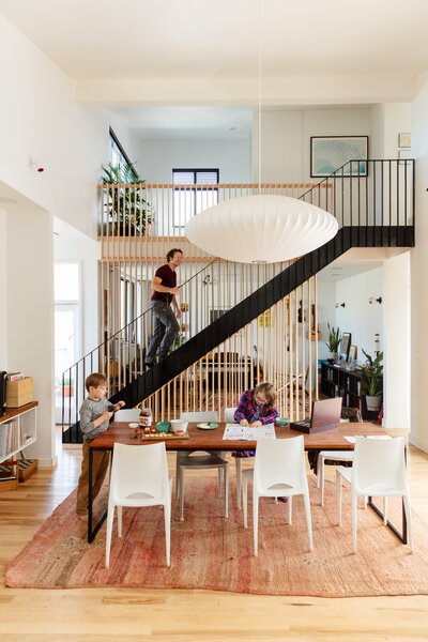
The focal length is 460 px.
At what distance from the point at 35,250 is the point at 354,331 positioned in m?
6.92

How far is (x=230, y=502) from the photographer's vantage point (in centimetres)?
439

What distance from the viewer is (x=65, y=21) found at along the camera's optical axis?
15.6ft

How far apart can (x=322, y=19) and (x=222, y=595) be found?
5.25 meters

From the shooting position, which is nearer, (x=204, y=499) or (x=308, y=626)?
(x=308, y=626)

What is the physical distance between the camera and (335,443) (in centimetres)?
359

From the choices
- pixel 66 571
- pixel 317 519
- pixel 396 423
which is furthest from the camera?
pixel 396 423

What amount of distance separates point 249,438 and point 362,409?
4.91m

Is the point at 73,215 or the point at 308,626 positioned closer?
the point at 308,626

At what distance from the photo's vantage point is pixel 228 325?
6516 mm

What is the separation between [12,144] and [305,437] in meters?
3.90

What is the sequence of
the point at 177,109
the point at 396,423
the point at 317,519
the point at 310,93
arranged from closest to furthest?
the point at 317,519, the point at 310,93, the point at 396,423, the point at 177,109

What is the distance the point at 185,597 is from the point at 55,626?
76cm

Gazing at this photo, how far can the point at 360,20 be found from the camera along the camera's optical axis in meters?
4.77

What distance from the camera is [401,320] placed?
7316mm

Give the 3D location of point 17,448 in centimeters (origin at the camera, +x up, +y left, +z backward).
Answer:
(-136, 208, -490)

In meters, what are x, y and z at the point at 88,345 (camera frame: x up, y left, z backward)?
(-0.39, 2.04, -7.50)

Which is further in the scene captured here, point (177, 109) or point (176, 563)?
point (177, 109)

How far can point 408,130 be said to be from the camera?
8.22 meters

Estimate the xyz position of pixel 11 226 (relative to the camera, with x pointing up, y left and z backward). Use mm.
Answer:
(1105, 2366, -5398)

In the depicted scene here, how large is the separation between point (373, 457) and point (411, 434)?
11.5ft

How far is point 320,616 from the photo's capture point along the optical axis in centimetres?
267

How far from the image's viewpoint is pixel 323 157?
8.98 m
